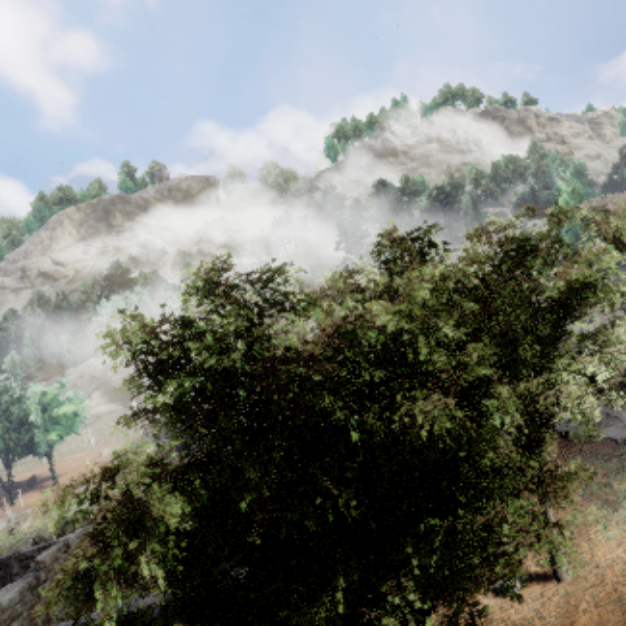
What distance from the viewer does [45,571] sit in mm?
23528

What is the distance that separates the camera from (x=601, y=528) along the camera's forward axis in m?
17.9

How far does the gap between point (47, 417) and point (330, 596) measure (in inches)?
2412

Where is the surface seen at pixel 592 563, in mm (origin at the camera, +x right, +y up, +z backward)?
(7649, -6733, -16496)

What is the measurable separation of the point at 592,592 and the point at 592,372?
5.50 metres

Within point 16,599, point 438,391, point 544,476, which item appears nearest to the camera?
point 438,391

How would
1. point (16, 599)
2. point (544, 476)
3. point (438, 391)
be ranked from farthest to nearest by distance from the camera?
point (16, 599), point (544, 476), point (438, 391)

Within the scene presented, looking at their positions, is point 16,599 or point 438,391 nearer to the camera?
point 438,391

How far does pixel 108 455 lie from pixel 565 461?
5488 cm

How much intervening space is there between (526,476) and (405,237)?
22.6 feet

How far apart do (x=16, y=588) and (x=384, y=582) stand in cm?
1783

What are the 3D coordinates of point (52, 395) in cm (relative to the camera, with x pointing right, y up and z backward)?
(-2418, -744, -6467)

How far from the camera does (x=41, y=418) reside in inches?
2510

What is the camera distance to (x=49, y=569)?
23.7 metres

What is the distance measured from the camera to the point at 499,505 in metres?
8.99

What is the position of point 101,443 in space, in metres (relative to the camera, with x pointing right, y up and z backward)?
(-23.57, -14.53, -77.58)

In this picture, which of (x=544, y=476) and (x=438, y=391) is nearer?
(x=438, y=391)

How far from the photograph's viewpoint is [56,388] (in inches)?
2552

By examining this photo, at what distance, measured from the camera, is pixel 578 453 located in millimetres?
23608

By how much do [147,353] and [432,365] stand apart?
4.15 meters

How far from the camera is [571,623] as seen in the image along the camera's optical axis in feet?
48.1

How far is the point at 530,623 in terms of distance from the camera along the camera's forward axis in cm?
1519
